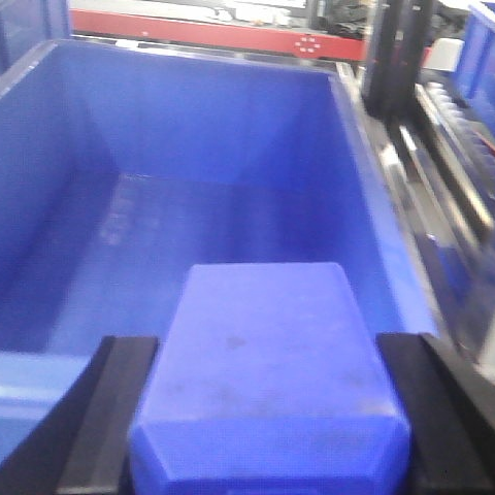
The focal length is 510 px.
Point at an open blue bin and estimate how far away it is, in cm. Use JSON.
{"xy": [31, 206], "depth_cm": 54.8}
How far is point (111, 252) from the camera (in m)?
0.566
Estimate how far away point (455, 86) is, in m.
1.060
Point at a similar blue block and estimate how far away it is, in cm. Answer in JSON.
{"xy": [267, 352], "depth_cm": 8.8}
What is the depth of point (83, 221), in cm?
60.3
